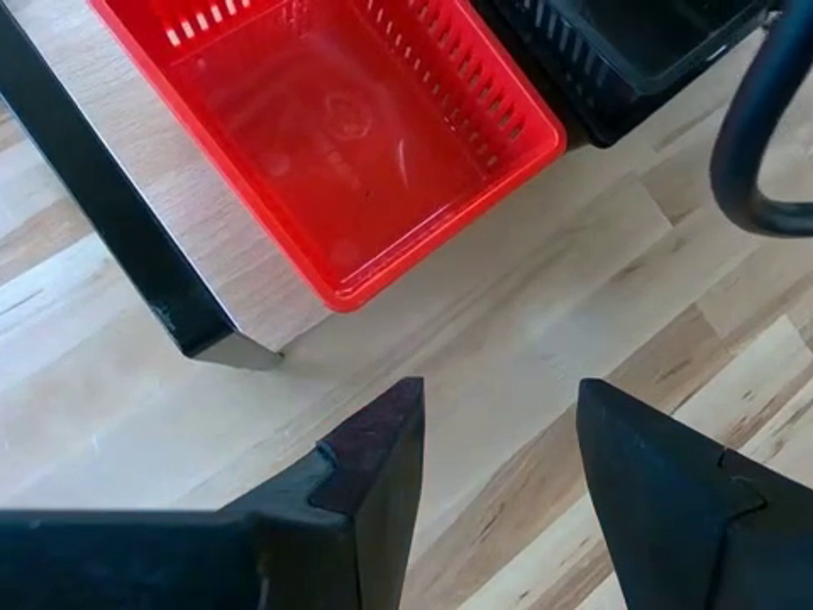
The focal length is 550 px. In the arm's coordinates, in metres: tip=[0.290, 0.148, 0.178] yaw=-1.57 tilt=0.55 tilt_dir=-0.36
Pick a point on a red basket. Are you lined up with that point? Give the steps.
Red basket: at (341, 136)
Going straight down, the gripper lands at: (407, 402)
Gap right in the image ≈ -0.038 m
Gap up in the image ≈ 0.130 m
Image right, in the arm's axes = (cos(yaw), sin(yaw)) = (cos(-1.57), sin(-1.57)) = (0.001, -1.000)
Image up, in the arm's axes = (-sin(yaw), cos(yaw)) = (1.000, 0.001)
Move = gap right × image right + gap up × image up = -0.038 × (0.001, -1.000) + 0.130 × (1.000, 0.001) = (0.130, 0.038) m
Target = tip + move = (0.290, 0.148) + (0.130, 0.038) = (0.420, 0.186) m
Length of the move = √(0.130² + 0.038²) = 0.135 m
Lined up (within 0.02 m)? 0.135 ≥ 0.02, so no
